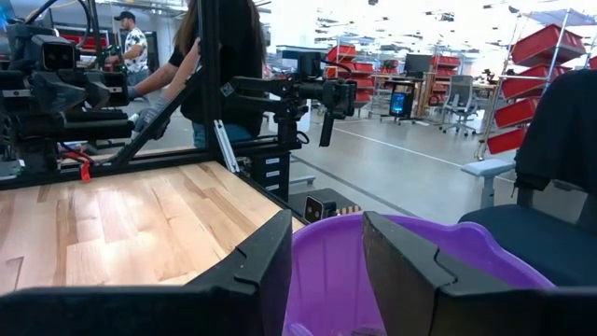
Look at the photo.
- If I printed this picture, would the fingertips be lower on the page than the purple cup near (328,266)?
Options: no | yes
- no
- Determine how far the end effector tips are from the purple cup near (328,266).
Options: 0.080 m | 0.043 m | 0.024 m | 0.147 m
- 0.147 m
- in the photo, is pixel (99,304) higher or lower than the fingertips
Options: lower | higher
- lower
